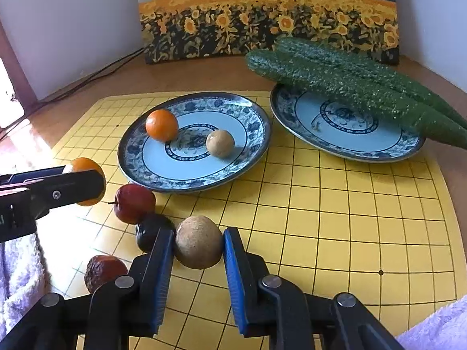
Looking at the gripper camera image, is the red fruit at (135, 201) narrower than 6 centimetres? -> Yes.
From the red fruit at (135, 201), in which camera directions and by how much does the blue-patterned plate at (178, 166) lie? Left/right, up/down, forward/back please. A rough figure will do. -> 3 centimetres right, 3 centimetres up, 5 centimetres forward.
